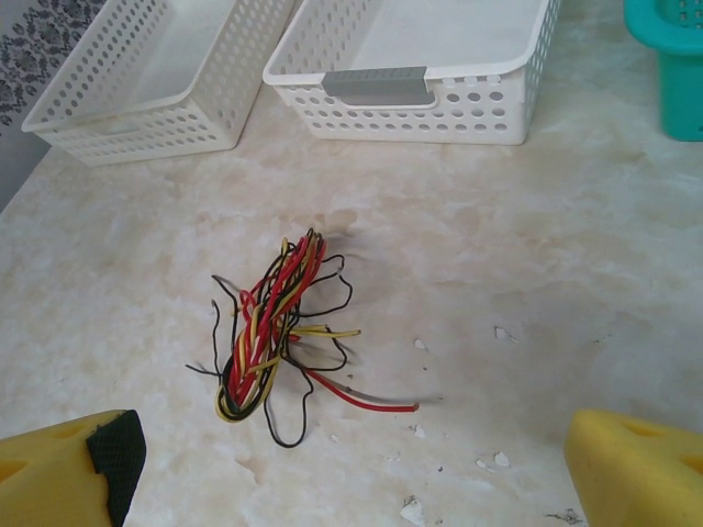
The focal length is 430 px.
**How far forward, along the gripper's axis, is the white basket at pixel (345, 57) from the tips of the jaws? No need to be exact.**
The along-axis distance from the fingertips to the white basket at pixel (345, 57) works out to 16 in.

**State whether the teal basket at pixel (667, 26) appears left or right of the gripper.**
To center on the teal basket at pixel (667, 26), the arm must translate right.

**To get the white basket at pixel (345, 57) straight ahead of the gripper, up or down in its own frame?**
For pointing at the white basket at pixel (345, 57), the required vertical shift in the end effector's frame is up.

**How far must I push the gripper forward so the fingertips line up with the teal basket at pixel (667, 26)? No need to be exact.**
The fingertips would draw level with the teal basket at pixel (667, 26) after a forward move of 6 in.

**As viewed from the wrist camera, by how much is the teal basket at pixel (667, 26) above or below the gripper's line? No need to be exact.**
Looking through the wrist camera, the vertical separation between the gripper's forward line and the teal basket at pixel (667, 26) is 3 in up.

